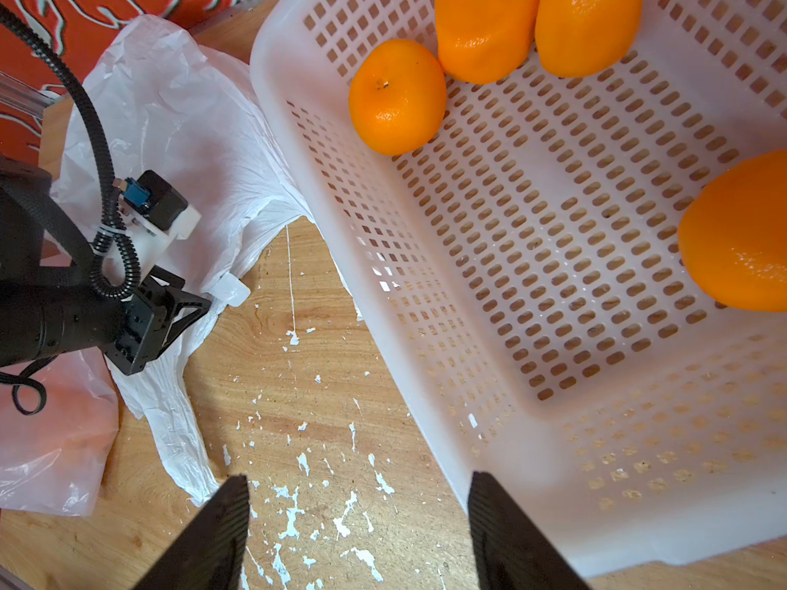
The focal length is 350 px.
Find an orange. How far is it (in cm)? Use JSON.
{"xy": [775, 227], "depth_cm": 16.2}
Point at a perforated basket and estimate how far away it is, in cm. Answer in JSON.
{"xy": [650, 368], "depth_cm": 21.5}
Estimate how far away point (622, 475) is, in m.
0.162
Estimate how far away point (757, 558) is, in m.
0.193
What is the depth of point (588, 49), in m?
0.208
